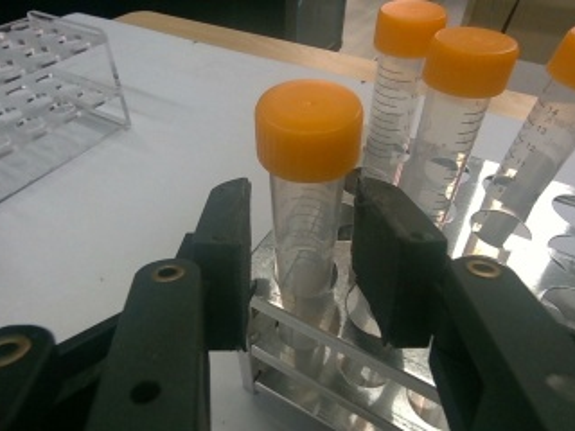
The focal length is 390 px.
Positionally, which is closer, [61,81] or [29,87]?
[29,87]

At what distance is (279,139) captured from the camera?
0.231 feet

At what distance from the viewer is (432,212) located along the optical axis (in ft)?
0.428

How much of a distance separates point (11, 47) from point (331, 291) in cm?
26.3

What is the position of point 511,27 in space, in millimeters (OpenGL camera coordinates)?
(701, 590, -1242)

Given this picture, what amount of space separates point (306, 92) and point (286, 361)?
0.287 feet

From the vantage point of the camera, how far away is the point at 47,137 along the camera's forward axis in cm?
28.1

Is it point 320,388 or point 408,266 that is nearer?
point 408,266

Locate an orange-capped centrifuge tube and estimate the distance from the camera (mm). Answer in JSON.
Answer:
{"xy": [308, 189], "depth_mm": 73}

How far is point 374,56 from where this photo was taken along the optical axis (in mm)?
2133

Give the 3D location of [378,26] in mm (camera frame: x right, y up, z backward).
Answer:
(28, 60, -123)

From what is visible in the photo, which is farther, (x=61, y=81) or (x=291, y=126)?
(x=61, y=81)

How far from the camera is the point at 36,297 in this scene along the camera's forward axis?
0.190 meters

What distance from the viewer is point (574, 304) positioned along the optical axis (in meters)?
0.107

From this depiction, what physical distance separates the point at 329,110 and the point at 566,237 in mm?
100

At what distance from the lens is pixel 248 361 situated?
0.141 metres

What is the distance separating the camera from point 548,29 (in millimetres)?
1196

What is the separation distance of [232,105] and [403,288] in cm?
28.7
